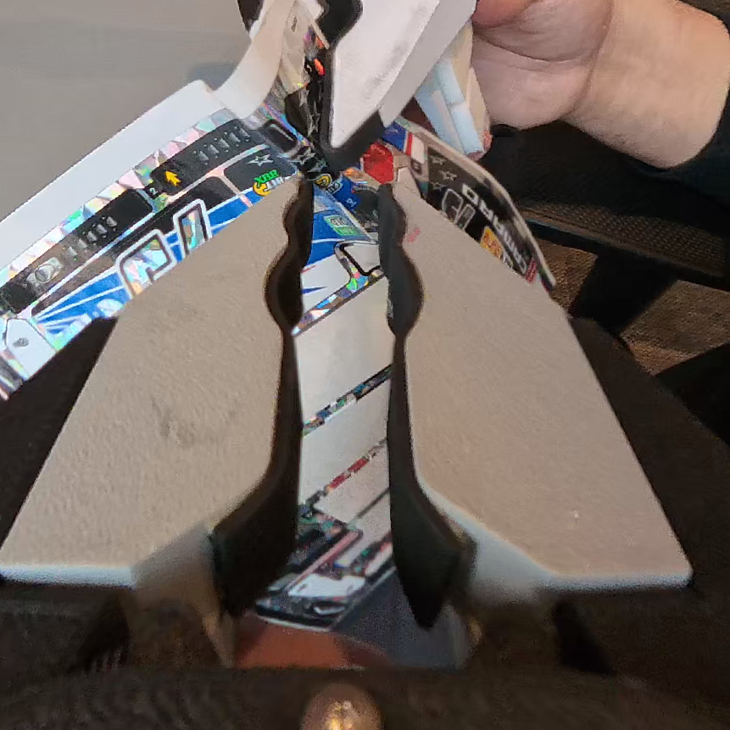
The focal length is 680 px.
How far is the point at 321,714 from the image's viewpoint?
5.7 centimetres

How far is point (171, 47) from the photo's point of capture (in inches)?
11.86

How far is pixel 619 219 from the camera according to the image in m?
0.36

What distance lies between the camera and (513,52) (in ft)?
0.82

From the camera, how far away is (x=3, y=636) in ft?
0.21

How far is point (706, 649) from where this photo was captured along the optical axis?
64mm

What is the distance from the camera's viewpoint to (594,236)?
35.2 centimetres

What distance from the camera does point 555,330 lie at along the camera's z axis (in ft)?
0.31

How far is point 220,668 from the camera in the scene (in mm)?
58
